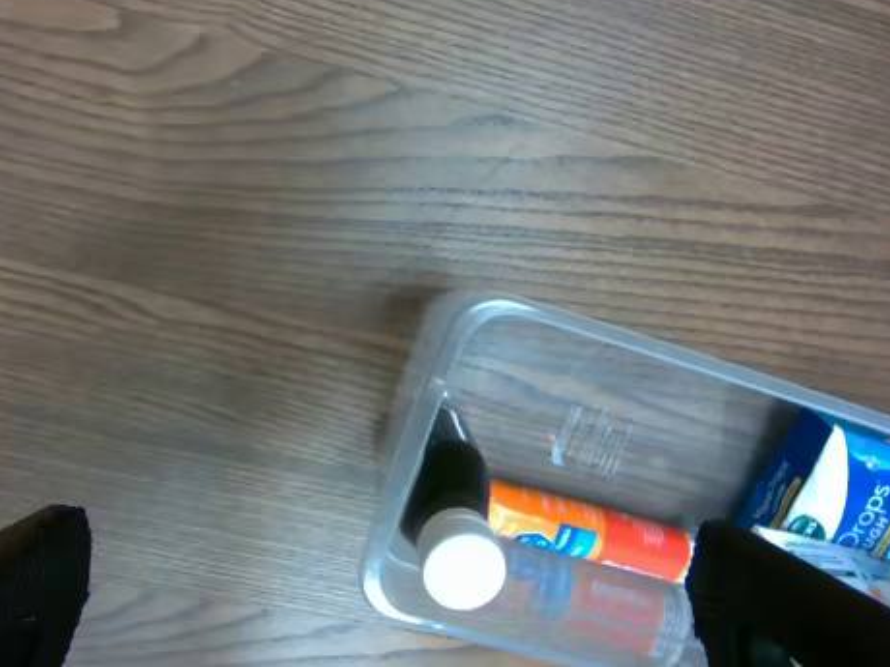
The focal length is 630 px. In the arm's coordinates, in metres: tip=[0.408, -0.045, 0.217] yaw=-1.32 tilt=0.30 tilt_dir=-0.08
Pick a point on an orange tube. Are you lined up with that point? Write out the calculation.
Orange tube: at (546, 521)
Going straight down, the gripper lands at: (342, 312)
Offset right in the image: about 0.101 m
Offset up in the image: about -0.102 m
Image right, in the arm's axes = (cos(yaw), sin(yaw)) = (cos(-1.32), sin(-1.32)) = (0.248, -0.969)
Image up, in the arm's axes = (-sin(yaw), cos(yaw)) = (0.969, 0.248)
Move = offset right * image right + offset up * image up = 0.101 * (0.248, -0.969) + (-0.102) * (0.969, 0.248) = (-0.074, -0.123) m
Target = tip + move = (0.408, -0.045) + (-0.074, -0.123) = (0.334, -0.168) m
Length of the move = sqrt((-0.074)^2 + (-0.123)^2) = 0.144 m
Lined up (within 0.02 m)? 0.144 >= 0.02, so no
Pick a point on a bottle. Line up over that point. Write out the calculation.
Bottle: at (447, 530)
Going straight down, the gripper lands at: (342, 312)
Offset right in the image: about 0.035 m
Offset up in the image: about -0.063 m
Image right, in the arm's axes = (cos(yaw), sin(yaw)) = (cos(-1.32), sin(-1.32)) = (0.248, -0.969)
Image up, in the arm's axes = (-sin(yaw), cos(yaw)) = (0.969, 0.248)
Move = offset right * image right + offset up * image up = 0.035 * (0.248, -0.969) + (-0.063) * (0.969, 0.248) = (-0.052, -0.050) m
Target = tip + move = (0.408, -0.045) + (-0.052, -0.050) = (0.356, -0.095) m
Length of the move = sqrt((-0.052)^2 + (-0.050)^2) = 0.072 m
Lined up already (within 0.02 m)? 0.072 >= 0.02, so no
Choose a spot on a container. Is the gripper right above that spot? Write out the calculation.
Container: at (620, 422)
Going straight down, the gripper lands at: (342, 312)
Offset right in the image: about 0.150 m
Offset up in the image: about -0.062 m
Image right, in the arm's axes = (cos(yaw), sin(yaw)) = (cos(-1.32), sin(-1.32)) = (0.248, -0.969)
Image up, in the arm's axes = (-sin(yaw), cos(yaw)) = (0.969, 0.248)
Move = offset right * image right + offset up * image up = 0.150 * (0.248, -0.969) + (-0.062) * (0.969, 0.248) = (-0.023, -0.161) m
Target = tip + move = (0.408, -0.045) + (-0.023, -0.161) = (0.385, -0.206) m
Length of the move = sqrt((-0.023)^2 + (-0.161)^2) = 0.163 m
Lined up (within 0.02 m)? 0.163 >= 0.02, so no
